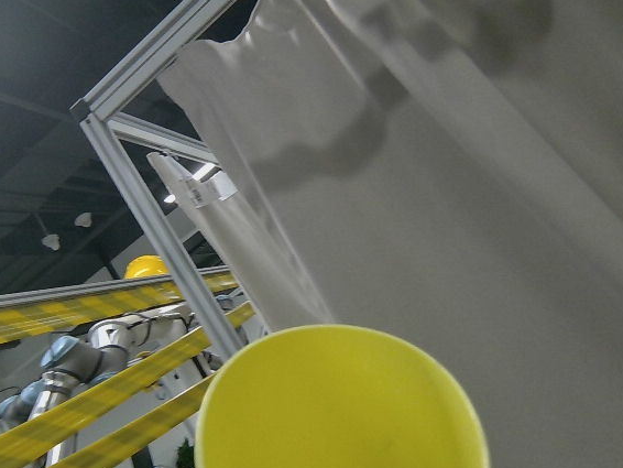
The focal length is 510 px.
What distance is the point at (393, 19) from the camera at? A rough figure will do. Spell it out.
Answer:
sixty-seven centimetres
The point at (244, 119) and the point at (581, 407): which of them is farther from the lens?
Answer:
the point at (244, 119)
I want to know how far the point at (470, 359) is from the camera. A rough figure will do. Spell it out.
Answer:
sixty-eight centimetres
Am I right that the point at (237, 172) is closer to the camera than the point at (510, 382), or not? True or false?
Answer:
false
Is the gap between the camera and the point at (178, 21) smaller than 200 centimetres? True or false?
Answer:
true
